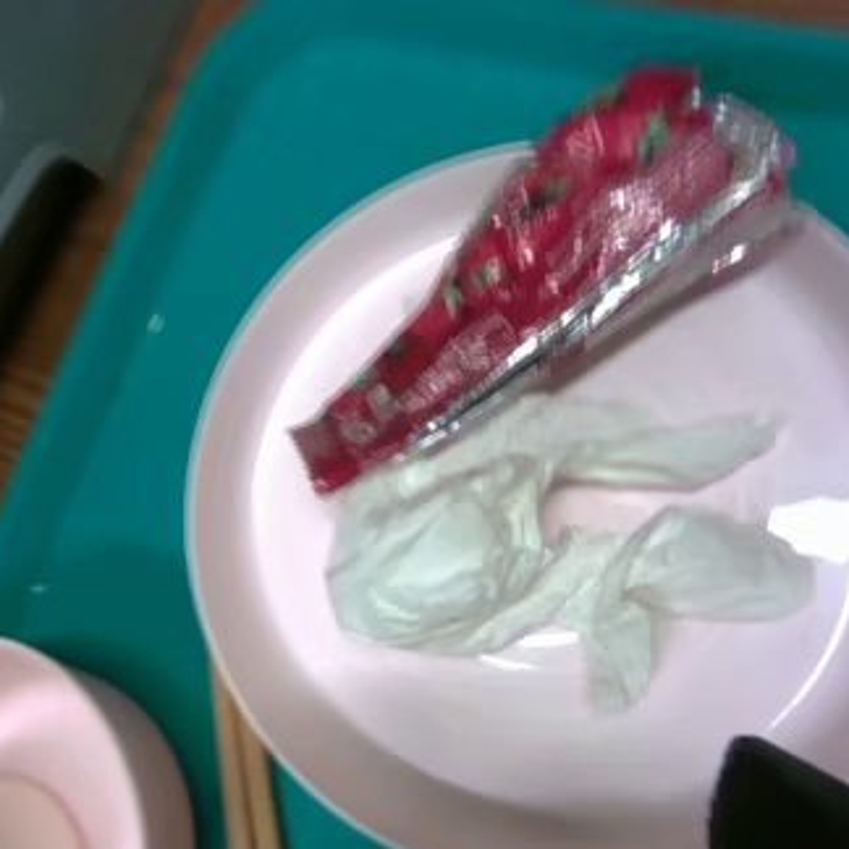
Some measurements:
[INFO] Fingers up or down in cam image for the wrapper at [643, 200]: Up.
[INFO] the wrapper at [643, 200] lateral side: Right.
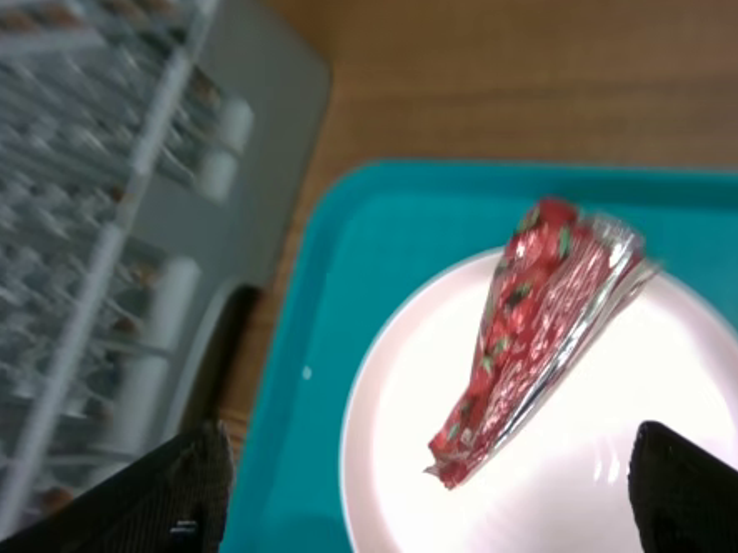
[INFO] the wrapper at [575, 269] lateral side: Right.
